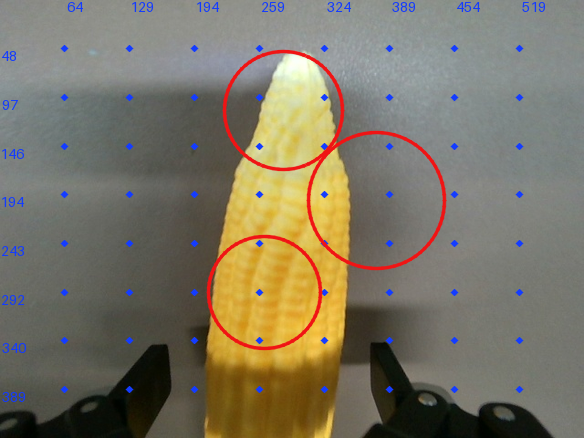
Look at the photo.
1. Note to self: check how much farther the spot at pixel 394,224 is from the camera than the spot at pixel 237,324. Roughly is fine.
0.03 m
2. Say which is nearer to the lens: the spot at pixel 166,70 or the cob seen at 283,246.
the cob seen at 283,246
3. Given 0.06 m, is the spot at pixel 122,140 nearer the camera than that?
no
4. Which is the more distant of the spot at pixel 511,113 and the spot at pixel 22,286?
the spot at pixel 22,286
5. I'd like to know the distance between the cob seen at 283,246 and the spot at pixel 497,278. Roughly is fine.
0.11 m
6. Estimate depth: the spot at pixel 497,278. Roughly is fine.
0.15 m
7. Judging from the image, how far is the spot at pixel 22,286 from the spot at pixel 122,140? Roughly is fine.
0.08 m
